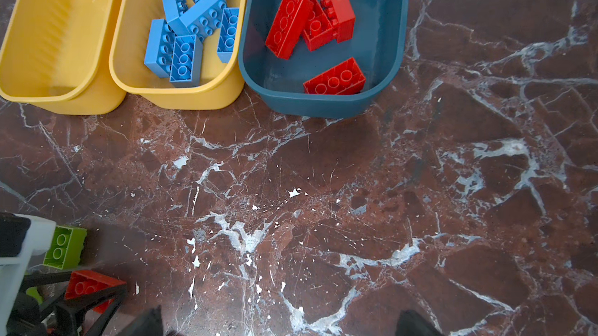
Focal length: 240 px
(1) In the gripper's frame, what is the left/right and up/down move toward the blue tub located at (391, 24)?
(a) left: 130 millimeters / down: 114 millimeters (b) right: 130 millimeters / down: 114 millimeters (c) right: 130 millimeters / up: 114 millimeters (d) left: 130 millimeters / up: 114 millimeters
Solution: (c) right: 130 millimeters / up: 114 millimeters
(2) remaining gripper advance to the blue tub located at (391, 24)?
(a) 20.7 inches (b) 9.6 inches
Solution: (b) 9.6 inches
